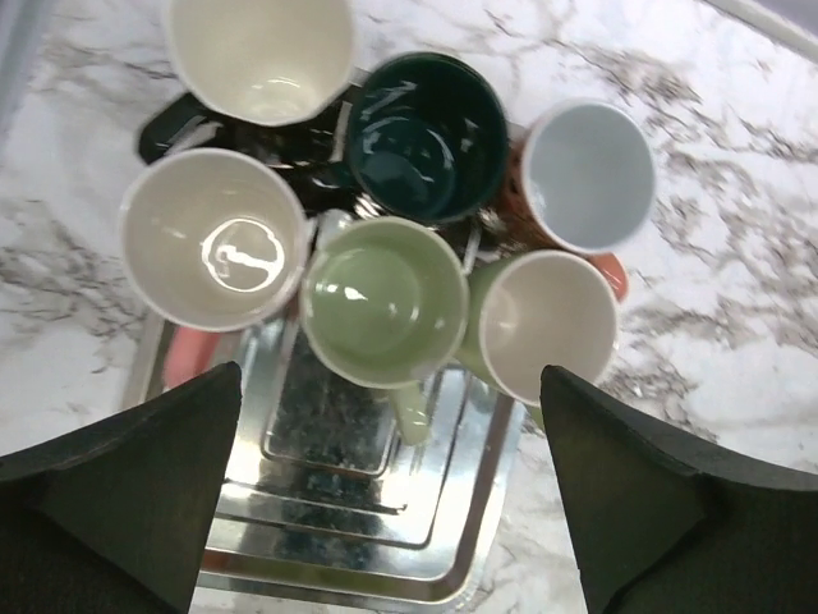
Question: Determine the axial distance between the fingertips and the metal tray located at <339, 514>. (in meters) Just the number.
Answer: 0.034

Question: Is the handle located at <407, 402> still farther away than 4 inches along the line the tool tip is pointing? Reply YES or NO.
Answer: NO

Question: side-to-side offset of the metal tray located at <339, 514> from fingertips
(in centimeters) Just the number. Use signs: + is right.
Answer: -4.4

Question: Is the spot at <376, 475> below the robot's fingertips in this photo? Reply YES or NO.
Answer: YES

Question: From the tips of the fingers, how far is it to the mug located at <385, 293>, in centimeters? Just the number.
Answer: 19.5

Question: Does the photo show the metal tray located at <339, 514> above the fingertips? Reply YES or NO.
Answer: NO

